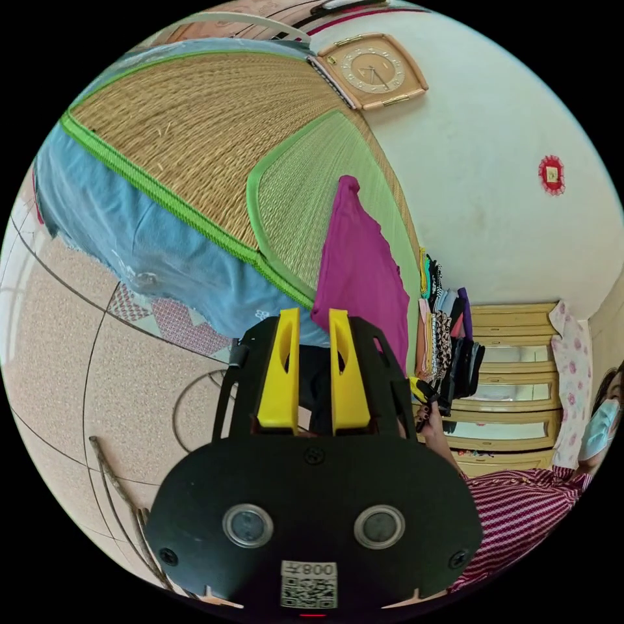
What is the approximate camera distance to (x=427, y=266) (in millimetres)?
1272

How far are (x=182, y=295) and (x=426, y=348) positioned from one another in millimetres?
1167

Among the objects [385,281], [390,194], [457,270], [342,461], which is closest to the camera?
[342,461]

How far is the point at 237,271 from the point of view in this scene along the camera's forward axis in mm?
183

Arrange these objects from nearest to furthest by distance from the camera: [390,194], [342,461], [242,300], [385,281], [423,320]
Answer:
[342,461] < [242,300] < [385,281] < [390,194] < [423,320]

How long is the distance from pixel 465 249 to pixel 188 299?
6.032 feet

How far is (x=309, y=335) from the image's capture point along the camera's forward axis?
0.32 metres

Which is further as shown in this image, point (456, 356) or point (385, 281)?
point (456, 356)

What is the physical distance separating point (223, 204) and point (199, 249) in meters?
0.05

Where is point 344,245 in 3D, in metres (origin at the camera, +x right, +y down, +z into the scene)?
(0.053, -0.129, 0.309)

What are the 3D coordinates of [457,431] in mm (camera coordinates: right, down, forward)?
(1545, 1225, 1367)

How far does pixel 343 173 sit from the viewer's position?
1.251ft

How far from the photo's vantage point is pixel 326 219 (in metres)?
0.30

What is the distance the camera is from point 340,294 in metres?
0.30

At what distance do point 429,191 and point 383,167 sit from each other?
44.5 cm

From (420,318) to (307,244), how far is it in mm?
1089

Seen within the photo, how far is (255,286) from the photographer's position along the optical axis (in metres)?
0.21

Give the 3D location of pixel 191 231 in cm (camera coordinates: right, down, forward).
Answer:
(-11.5, -8.1, 13.6)

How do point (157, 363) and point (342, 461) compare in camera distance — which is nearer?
point (342, 461)

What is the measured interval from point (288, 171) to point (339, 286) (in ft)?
0.68

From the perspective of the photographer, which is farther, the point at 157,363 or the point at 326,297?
the point at 157,363

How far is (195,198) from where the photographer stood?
5.09 inches

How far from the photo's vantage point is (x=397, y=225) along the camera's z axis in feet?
2.52
